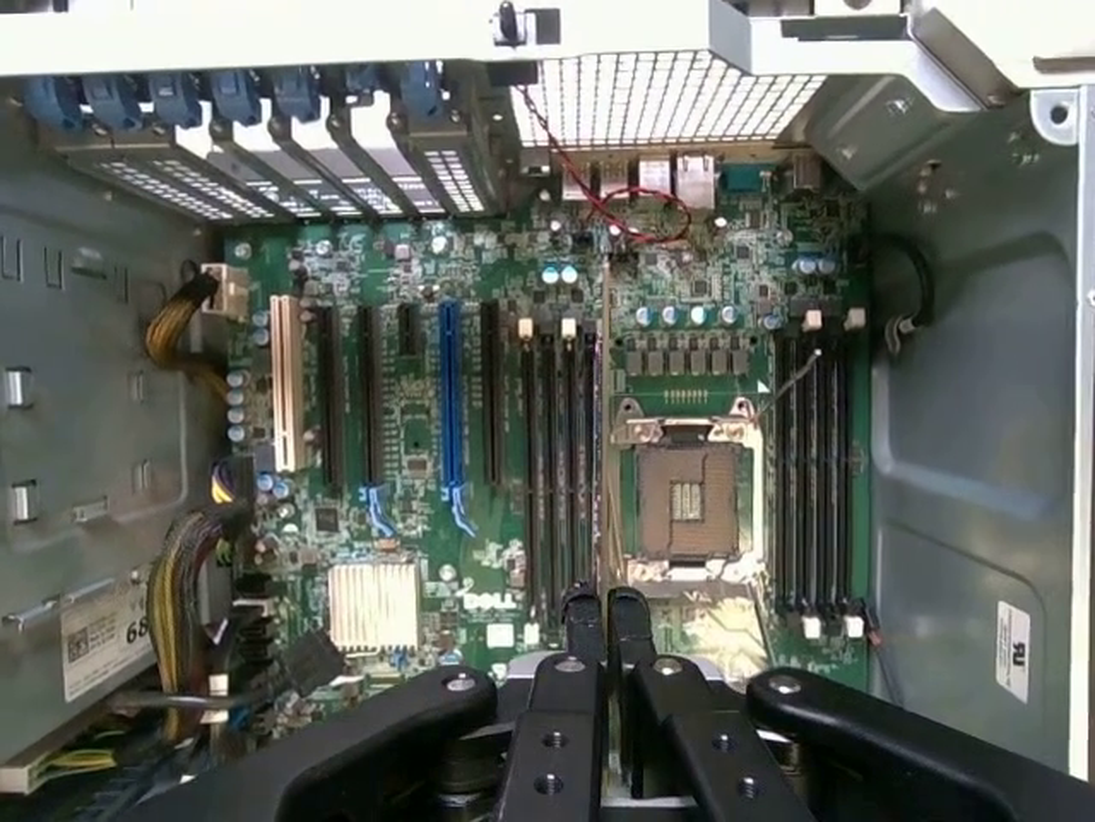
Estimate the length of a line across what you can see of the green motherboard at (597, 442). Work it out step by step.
True size ~ 31.0 cm
Edges: (255, 468), (867, 422)
Apparent size = sqrt((867 - 255)**2 + (468 - 422)**2) = 614 px
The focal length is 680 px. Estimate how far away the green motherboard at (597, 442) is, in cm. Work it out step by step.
Depth = focal length * true size / apparent size = 680 * 31.0 / 614 = 34.3 cm
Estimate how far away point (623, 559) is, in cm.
33.7
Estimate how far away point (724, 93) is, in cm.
23.7
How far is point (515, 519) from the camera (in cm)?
34.2
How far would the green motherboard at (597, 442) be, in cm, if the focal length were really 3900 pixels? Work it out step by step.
Depth = focal length * true size / apparent size = 3900 * 31.0 / 614 = 196.9 cm
